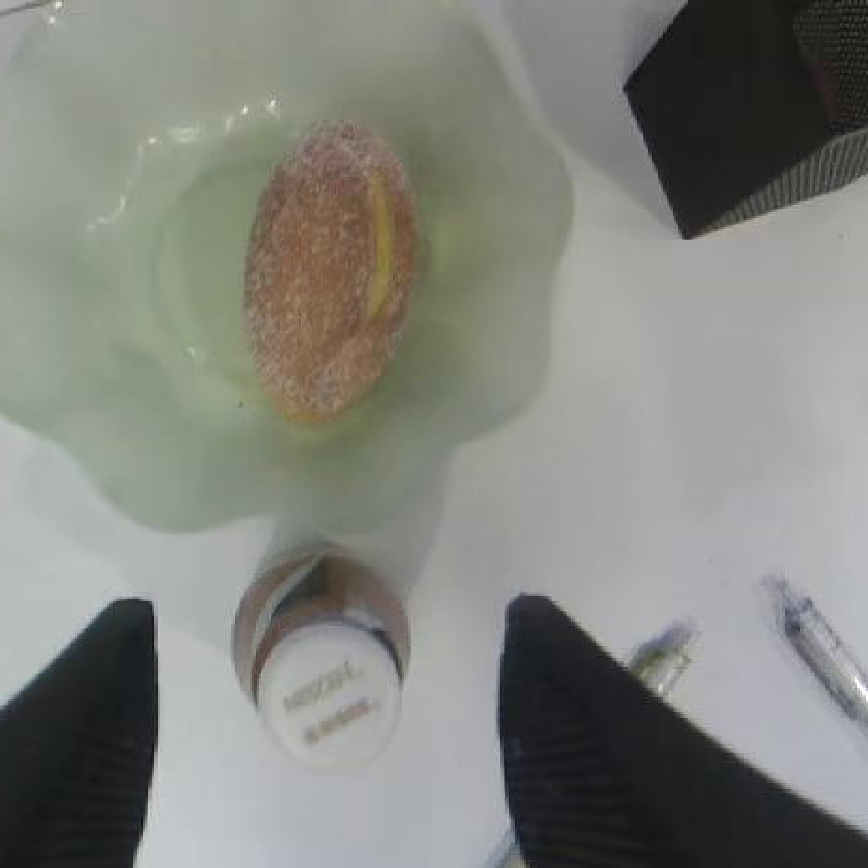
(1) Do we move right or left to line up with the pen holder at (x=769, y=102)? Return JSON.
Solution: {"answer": "right"}
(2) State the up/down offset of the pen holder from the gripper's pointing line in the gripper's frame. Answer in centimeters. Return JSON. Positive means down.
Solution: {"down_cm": -6.1}
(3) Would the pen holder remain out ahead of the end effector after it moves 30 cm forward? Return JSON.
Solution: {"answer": false}
